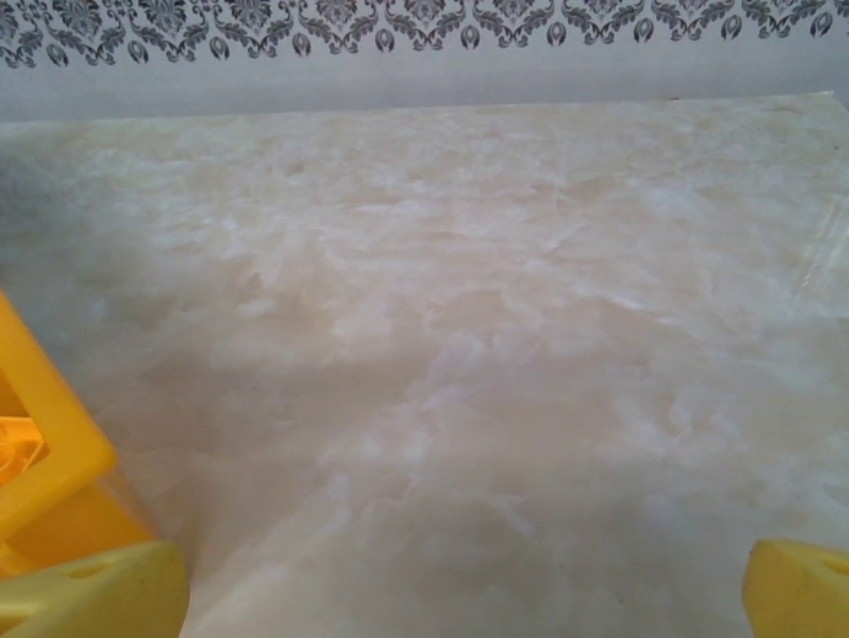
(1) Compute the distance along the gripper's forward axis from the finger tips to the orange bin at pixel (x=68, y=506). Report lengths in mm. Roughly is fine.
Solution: approximately 36 mm
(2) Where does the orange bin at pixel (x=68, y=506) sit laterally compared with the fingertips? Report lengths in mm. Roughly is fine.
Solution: left 93 mm
